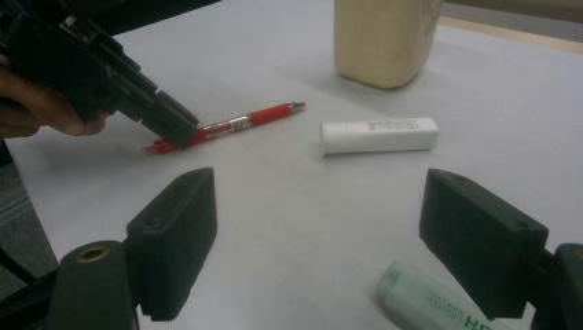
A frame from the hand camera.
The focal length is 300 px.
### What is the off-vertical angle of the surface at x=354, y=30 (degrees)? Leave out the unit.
3

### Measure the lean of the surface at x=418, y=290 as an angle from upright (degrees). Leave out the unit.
88

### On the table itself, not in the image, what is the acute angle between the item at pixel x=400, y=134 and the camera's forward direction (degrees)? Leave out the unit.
89

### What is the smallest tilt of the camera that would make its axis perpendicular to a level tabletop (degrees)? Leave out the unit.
46

